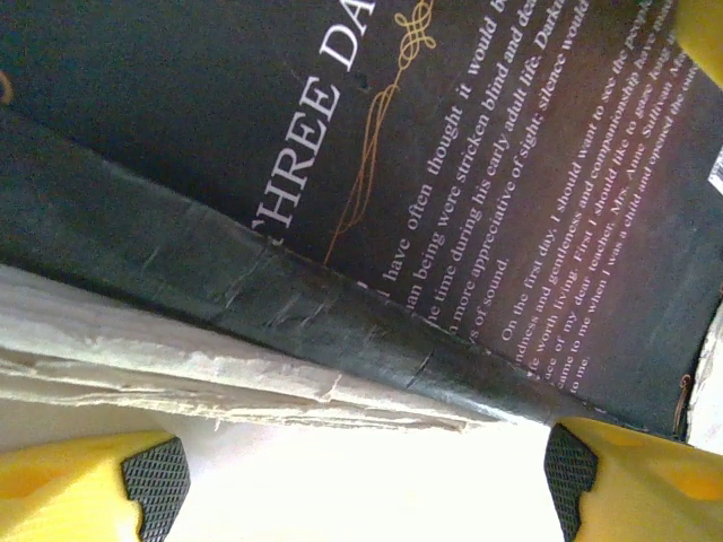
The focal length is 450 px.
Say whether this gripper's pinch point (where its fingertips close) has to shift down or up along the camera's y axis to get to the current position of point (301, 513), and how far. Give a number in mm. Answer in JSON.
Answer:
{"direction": "down", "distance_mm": 23}

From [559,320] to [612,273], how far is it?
20 mm

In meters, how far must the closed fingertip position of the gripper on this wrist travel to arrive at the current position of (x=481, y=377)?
0.031

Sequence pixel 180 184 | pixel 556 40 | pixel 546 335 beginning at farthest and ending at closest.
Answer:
pixel 546 335, pixel 556 40, pixel 180 184

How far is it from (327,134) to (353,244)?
0.020 meters

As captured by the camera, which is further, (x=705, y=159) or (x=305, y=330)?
(x=705, y=159)

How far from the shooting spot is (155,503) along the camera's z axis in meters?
0.085

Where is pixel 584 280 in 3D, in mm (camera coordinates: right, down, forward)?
(58, 1, 112)

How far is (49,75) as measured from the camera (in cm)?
5.6

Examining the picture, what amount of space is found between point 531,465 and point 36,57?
0.158 metres

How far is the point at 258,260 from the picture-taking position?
73mm

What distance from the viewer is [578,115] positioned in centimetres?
9.6

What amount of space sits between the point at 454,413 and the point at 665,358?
84 mm

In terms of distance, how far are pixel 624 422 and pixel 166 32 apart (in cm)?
15.6

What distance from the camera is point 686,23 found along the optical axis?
0.309ft

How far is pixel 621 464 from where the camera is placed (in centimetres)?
7.0

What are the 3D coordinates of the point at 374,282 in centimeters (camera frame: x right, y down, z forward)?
(0.4, 0.2, 8.6)

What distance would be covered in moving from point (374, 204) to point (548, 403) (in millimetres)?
74

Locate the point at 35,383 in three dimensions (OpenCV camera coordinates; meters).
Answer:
(-0.047, 0.016, 0.065)

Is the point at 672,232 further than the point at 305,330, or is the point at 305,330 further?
the point at 672,232

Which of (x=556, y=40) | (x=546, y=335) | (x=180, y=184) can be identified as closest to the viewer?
(x=180, y=184)

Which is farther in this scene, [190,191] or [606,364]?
[606,364]

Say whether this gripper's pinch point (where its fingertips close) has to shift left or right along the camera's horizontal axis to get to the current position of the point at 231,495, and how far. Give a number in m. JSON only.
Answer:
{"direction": "left", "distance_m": 0.027}

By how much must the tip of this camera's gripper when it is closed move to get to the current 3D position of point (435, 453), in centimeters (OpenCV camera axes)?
(2.1, 1.4, 2.6)

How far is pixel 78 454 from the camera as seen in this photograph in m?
0.072

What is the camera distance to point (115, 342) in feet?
0.210

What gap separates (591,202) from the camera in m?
0.105
